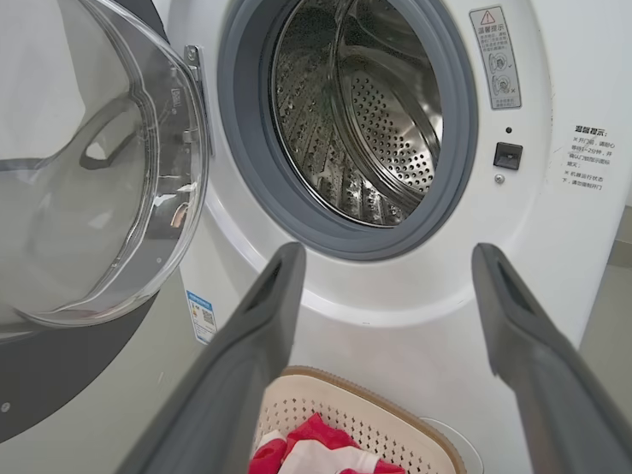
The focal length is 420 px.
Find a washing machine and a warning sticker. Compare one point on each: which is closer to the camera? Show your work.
Washing machine: at (346, 73), depth ~ 74.8 cm
Warning sticker: at (487, 19), depth ~ 32.2 cm
Depths: 32.2 < 74.8
Closer to the camera: warning sticker
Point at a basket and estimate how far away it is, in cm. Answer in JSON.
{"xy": [388, 432], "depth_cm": 49.0}
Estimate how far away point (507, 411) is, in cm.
41.6
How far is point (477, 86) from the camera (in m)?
0.35
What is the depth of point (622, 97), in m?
0.28
